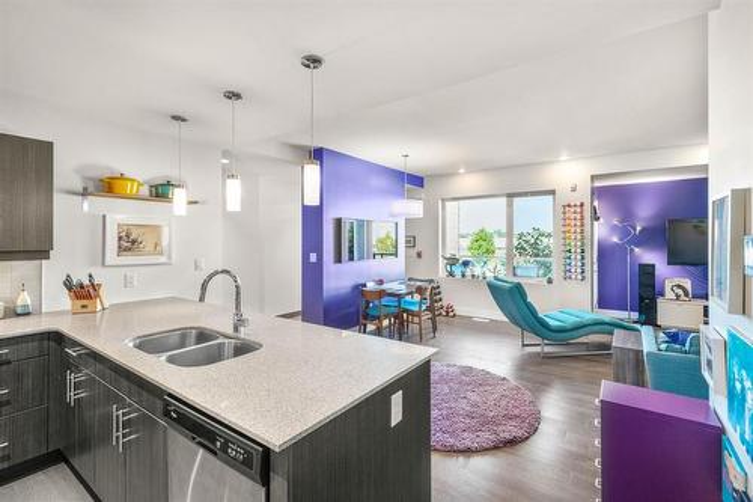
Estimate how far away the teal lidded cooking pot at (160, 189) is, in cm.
331.7
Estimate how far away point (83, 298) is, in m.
2.711
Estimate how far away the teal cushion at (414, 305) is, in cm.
516.4
